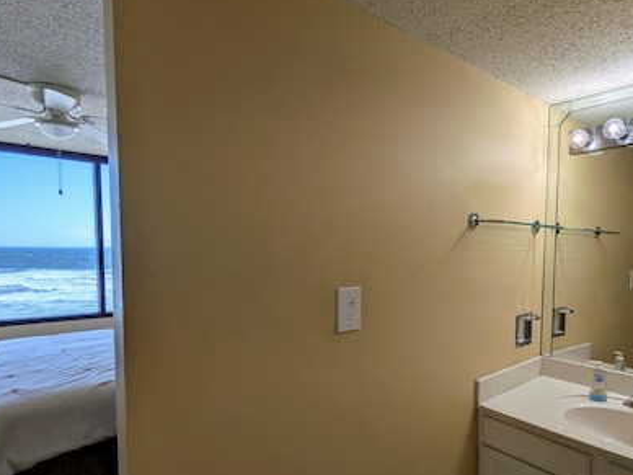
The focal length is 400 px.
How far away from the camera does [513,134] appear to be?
169 centimetres

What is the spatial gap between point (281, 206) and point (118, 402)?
1.94 feet

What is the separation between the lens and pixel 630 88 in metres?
1.57

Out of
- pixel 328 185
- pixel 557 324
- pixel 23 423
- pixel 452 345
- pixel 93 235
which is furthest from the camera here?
pixel 93 235

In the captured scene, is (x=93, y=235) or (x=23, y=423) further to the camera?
(x=93, y=235)

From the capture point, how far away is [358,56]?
1291 millimetres

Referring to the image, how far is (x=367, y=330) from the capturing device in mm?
1267

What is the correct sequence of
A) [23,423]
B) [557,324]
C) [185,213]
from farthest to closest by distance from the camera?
[23,423] → [557,324] → [185,213]

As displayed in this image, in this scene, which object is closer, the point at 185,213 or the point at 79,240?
the point at 185,213

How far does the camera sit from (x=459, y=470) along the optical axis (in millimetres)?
1474

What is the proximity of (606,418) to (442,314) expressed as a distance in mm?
847

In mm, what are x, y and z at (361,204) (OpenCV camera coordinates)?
(158, -96, 1271)

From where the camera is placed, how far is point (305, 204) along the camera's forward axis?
1180mm

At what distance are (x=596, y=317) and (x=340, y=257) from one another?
1445 mm

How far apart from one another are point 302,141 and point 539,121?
1300mm

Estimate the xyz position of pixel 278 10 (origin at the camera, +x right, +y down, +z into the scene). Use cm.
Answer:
(-8, -59, 117)

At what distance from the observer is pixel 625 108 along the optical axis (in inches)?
63.9

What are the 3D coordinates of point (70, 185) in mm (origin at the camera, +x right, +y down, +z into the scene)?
(-2472, -494, 4962)

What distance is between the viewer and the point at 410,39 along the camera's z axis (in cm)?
140

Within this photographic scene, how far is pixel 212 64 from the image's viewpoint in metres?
1.07

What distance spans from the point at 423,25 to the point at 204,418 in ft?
4.39

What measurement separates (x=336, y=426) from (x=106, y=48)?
3.65 ft

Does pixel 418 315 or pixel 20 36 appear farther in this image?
pixel 20 36
